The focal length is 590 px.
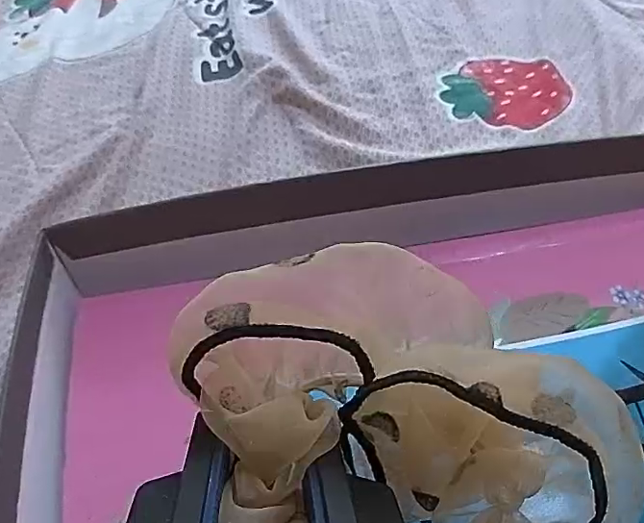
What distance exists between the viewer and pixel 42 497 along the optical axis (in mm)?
149

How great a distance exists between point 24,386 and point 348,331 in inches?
4.36

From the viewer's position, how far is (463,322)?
0.116 m

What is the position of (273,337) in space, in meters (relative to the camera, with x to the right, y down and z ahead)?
(-0.009, 0.014, 0.106)

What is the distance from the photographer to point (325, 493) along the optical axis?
90mm

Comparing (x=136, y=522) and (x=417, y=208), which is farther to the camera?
(x=417, y=208)

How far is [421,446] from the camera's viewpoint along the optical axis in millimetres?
99

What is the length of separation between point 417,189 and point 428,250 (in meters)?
0.022

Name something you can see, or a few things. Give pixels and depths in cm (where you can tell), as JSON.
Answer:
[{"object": "beige sheer hair tie", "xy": [334, 311]}, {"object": "shallow box", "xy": [374, 186], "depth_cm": 20.3}, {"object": "strawberry-print bedsheet", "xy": [181, 51], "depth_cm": 30.0}]

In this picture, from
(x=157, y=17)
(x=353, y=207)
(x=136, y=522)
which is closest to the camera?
(x=136, y=522)

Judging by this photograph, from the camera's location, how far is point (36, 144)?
0.259m

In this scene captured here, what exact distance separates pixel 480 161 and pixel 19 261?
0.178 metres

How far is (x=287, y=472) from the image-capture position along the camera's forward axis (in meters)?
0.099

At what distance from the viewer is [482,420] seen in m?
0.097

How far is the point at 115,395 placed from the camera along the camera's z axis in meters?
0.179

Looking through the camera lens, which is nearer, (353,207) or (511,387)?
(511,387)

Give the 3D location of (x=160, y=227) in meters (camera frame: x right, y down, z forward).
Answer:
(-0.055, -0.012, 0.199)

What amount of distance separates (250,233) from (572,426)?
0.438 feet
